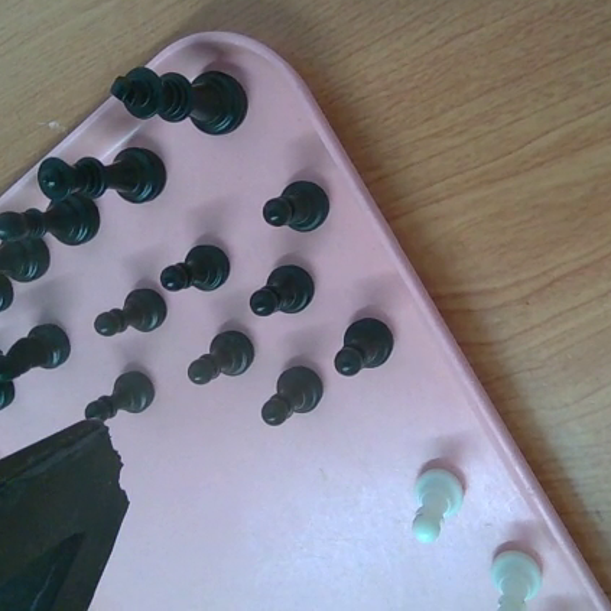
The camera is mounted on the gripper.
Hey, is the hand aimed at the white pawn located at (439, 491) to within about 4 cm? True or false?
False.
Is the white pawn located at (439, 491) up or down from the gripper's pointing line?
Down.
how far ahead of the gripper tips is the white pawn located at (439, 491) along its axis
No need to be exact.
~6 cm.
